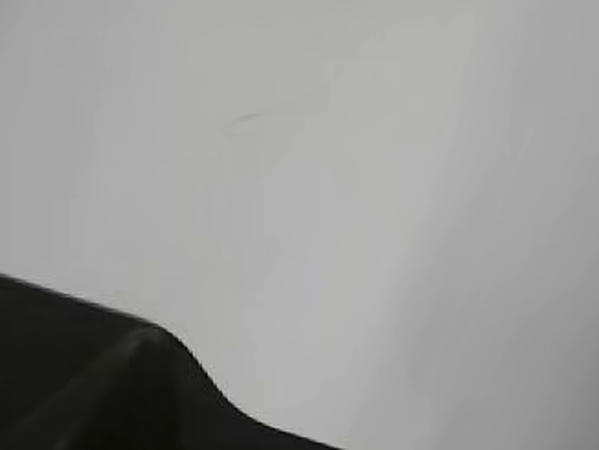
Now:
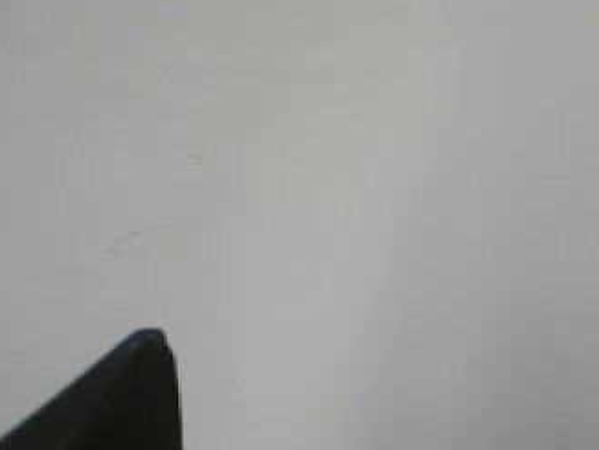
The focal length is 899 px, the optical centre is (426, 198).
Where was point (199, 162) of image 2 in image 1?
[314, 48]
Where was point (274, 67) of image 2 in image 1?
out of view
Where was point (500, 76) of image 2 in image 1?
out of view
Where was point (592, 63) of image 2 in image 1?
out of view
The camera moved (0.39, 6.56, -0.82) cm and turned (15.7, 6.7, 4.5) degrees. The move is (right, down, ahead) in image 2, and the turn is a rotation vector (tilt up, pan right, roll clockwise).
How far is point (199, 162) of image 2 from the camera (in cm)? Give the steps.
In image 1: (314, 48)
Lens distortion: small
Corrected for the turn = (314, 48) rotated by (-15.7, -6.7, -4.5) degrees = (204, 309)
Parallax in y = 309 - 162 = 147 px
Pixels from centre = 309 - 198 = 111 px
Depth = (focal length × move down - pixels from centre × move ahead) / parallax = (899 × 6.56 - 111 × (-0.82)) / 147 = (5897.44 - (-91.02)) / 147 = 5988.46 / 147 = 40.7 cm
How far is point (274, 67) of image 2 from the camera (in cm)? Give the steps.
In image 1: out of view, so can't triangulate
Estimated depth ≈ 44.3 cm
